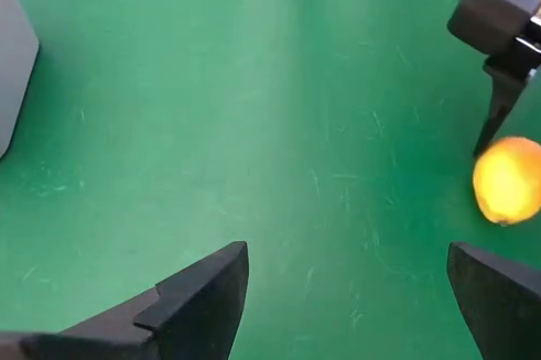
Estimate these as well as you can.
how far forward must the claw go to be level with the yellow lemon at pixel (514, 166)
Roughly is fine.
Around 14 cm to go.
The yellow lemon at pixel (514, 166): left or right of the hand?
Right, judging by the image.
